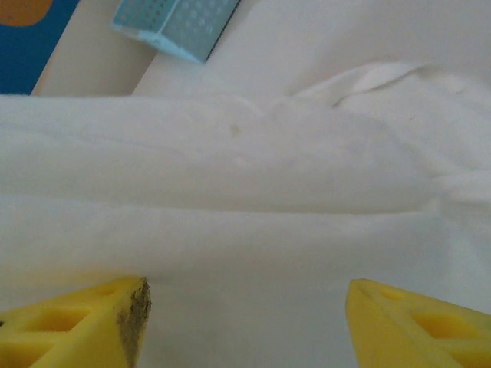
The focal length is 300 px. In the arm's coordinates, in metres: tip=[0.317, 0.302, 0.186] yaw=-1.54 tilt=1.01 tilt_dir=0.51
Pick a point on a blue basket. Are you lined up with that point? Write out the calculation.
Blue basket: pixel (185, 28)
Spot straight below the gripper: (382, 299)
Error right in the image ≈ -0.181 m
Error up in the image ≈ 0.339 m
Image right, in the arm's axes = (cos(yaw), sin(yaw)) = (cos(-1.54), sin(-1.54)) = (0.031, -1.000)
Image up, in the arm's axes = (-sin(yaw), cos(yaw)) = (1.000, 0.031)
Move = error right · image right + error up · image up = -0.181 · (0.031, -1.000) + 0.339 · (1.000, 0.031) = (0.333, 0.192) m
Target = tip + move = (0.317, 0.302) + (0.333, 0.192) = (0.650, 0.494) m
Length of the move = √(0.333² + 0.192²) = 0.384 m
Lined up (within 0.02 m)? 0.384 ≥ 0.02, so no
